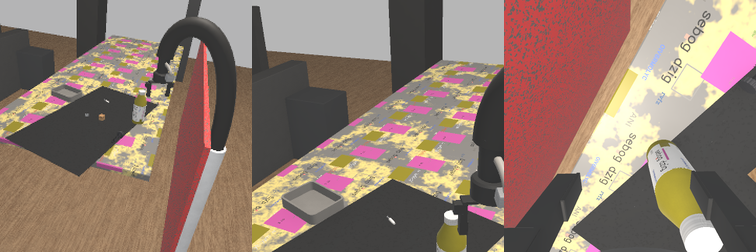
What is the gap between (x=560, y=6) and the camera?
0.265 metres

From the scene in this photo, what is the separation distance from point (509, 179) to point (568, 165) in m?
0.822

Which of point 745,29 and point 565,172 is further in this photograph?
point 565,172

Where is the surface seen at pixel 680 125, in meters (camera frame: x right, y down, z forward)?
(0.083, -0.001, 0.267)

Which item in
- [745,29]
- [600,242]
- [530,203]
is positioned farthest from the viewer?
[530,203]

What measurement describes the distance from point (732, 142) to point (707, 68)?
133 millimetres

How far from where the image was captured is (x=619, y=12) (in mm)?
597

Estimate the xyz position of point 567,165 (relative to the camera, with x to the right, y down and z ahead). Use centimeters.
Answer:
(-47.9, 29.8, 124.2)

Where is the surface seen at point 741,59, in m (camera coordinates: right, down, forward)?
(0.168, -0.099, 0.242)

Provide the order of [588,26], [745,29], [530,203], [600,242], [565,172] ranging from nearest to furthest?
[745,29], [600,242], [588,26], [530,203], [565,172]

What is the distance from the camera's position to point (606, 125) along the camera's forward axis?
0.267m

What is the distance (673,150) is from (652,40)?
0.531 ft

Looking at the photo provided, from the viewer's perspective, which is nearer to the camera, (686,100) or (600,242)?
(686,100)

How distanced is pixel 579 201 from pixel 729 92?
31.9cm

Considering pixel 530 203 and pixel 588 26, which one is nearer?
pixel 588 26

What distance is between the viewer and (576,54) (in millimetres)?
427

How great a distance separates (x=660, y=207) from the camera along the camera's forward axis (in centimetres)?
16.8

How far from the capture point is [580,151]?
1.215 metres

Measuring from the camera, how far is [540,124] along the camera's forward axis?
1.469ft

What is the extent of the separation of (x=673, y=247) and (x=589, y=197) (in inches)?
7.97

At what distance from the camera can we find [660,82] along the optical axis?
0.821ft

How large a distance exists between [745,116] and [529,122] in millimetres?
440

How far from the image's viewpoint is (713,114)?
262 mm
